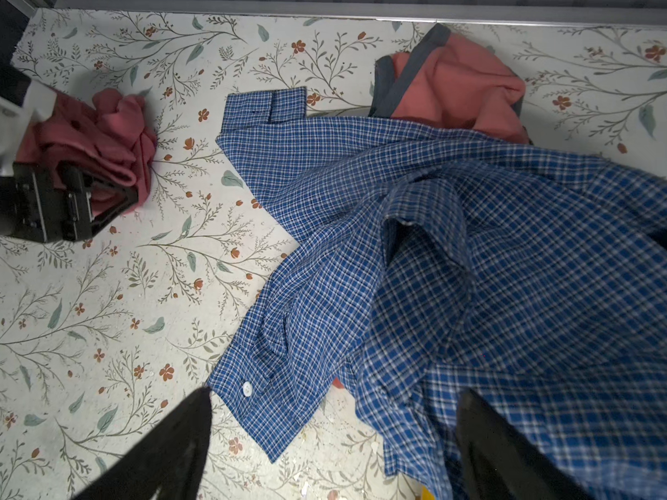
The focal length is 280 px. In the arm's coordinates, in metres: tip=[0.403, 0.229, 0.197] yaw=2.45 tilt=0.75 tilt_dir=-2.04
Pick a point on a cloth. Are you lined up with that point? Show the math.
Cloth: pixel (96, 135)
Spot straight below the gripper: (354, 373)
Error right in the picture ≈ -0.282 m
Error up in the picture ≈ 0.209 m
Picture right, in the arm's axes = (cos(yaw), sin(yaw)) = (cos(2.45), sin(2.45)) = (-0.770, 0.638)
Picture up, in the arm's axes = (-sin(yaw), cos(yaw)) = (-0.638, -0.770)
Move = error right · picture right + error up · picture up = -0.282 · (-0.770, 0.638) + 0.209 · (-0.638, -0.770) = (0.084, -0.341) m
Target = tip + move = (0.403, 0.229) + (0.084, -0.341) = (0.487, -0.112) m
Length of the move = √(0.084² + (-0.341)²) = 0.351 m
Lined up (within 0.02 m)? 0.351 ≥ 0.02, so no
